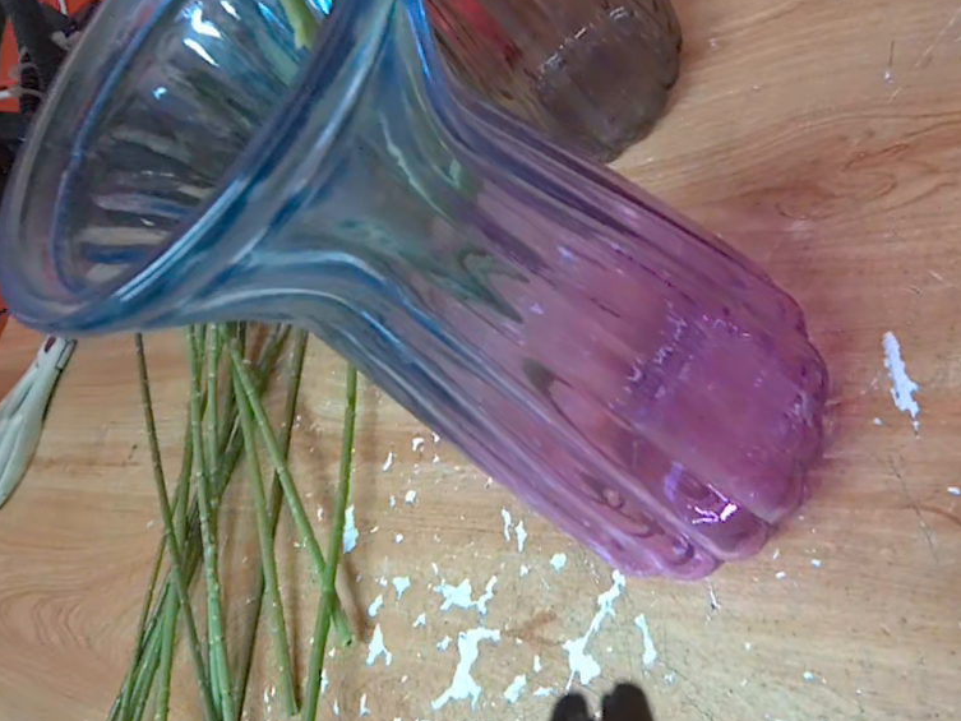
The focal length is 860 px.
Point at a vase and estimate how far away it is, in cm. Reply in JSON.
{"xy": [243, 175], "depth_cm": 12.5}
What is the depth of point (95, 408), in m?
0.570
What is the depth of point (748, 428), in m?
0.248
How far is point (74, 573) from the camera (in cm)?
50.2
